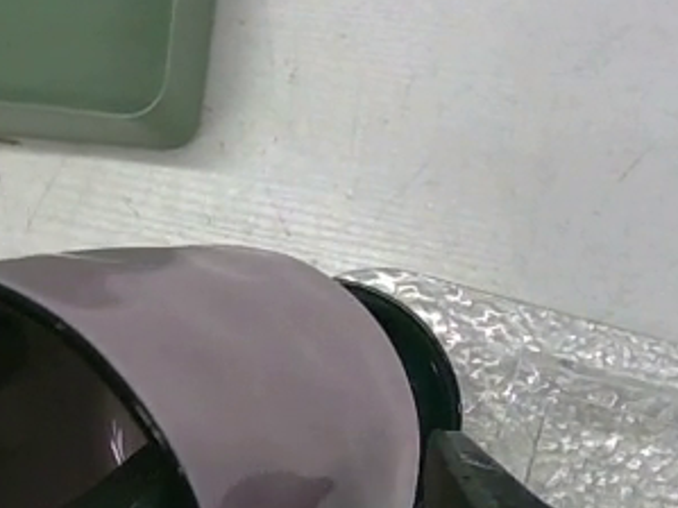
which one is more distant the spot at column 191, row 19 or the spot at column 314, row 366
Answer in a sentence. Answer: The farther one is the spot at column 191, row 19.
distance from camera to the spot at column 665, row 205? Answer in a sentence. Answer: It's 36.4 centimeters away.
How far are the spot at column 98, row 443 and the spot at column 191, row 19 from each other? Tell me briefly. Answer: Somewhere around 22.7 centimeters.
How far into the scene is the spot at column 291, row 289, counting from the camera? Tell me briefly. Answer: Maybe 16.3 centimeters.
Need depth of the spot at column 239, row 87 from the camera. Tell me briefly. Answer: 38.7 centimeters from the camera.
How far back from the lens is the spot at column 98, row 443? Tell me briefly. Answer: Roughly 17.9 centimeters from the viewpoint.
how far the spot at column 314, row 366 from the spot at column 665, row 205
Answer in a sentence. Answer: The distance is about 26.0 centimeters.
